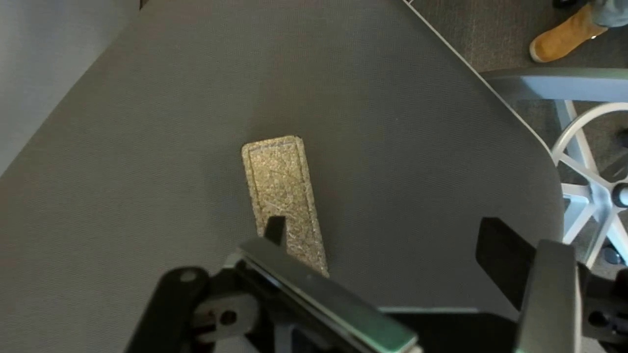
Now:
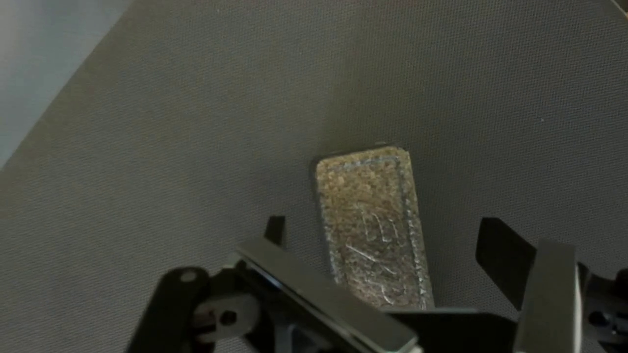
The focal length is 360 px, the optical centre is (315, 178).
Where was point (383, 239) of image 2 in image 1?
[288, 195]
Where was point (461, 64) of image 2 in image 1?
[338, 81]
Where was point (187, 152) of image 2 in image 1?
[154, 140]
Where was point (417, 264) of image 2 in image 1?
[312, 213]
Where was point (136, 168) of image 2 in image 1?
[118, 152]
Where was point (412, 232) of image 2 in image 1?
[306, 191]
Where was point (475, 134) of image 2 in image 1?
[349, 126]
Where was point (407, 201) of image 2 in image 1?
[302, 170]
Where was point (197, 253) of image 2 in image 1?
[162, 210]
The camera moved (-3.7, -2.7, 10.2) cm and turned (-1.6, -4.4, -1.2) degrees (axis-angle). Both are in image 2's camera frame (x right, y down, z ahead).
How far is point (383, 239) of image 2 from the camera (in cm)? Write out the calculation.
In image 1: (288, 195)
Lens distortion: small
Without the rotation = (288, 195) rotated by (1.6, 4.4, 1.2) degrees = (315, 185)
Parallax in x = 315 - 383 = -68 px
Pixels from centre = 315 - 315 = 0 px
Depth = (focal length * move right - pixels from centre * move ahead) / parallax = (360 * (-3.7) - 0 * 10.2) / (-68) = (-1332 - 0) / (-68) = -1332 / (-68) = 19.6 cm
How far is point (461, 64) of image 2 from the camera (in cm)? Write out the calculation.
In image 1: (338, 81)
Lens distortion: small
Without the rotation = (338, 81) rotated by (1.6, 4.4, 1.2) degrees = (368, 70)
Parallax in x = 368 - 461 = -93 px
Pixels from centre = 368 - 315 = 53 px
Depth = (focal length * move right - pixels from centre * move ahead) / parallax = (360 * (-3.7) - 53 * 10.2) / (-93) = (-1332 - 540.6) / (-93) = -1872.6 / (-93) = 20.1 cm
